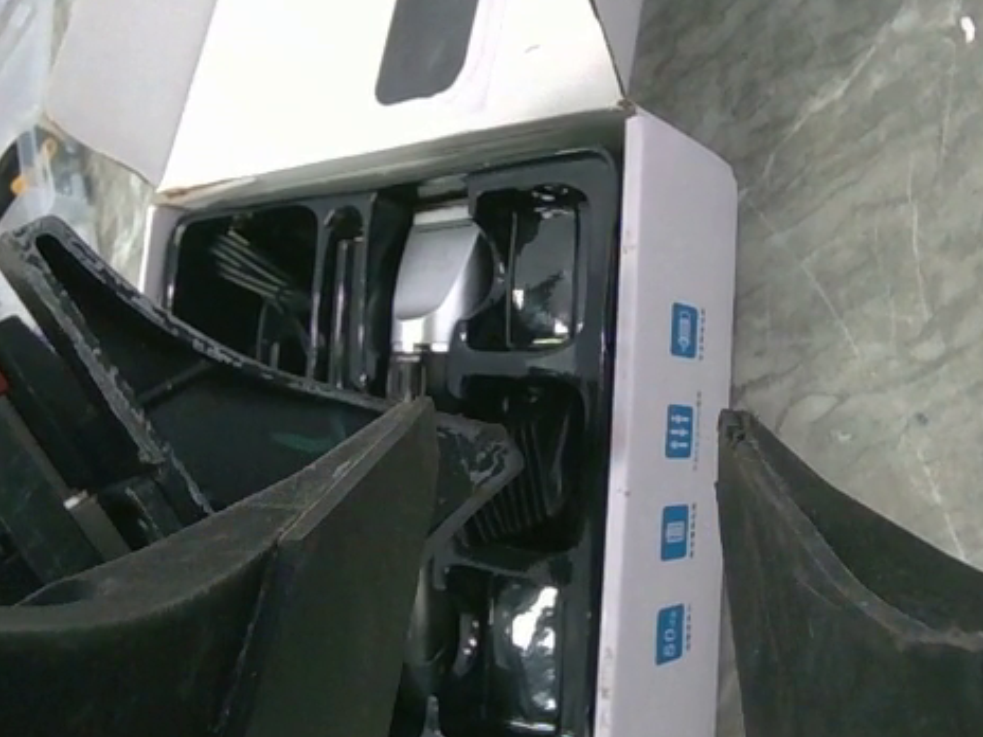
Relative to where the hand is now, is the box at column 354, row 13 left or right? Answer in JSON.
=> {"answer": "left"}
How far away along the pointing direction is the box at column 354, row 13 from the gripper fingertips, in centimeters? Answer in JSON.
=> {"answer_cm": 24.2}
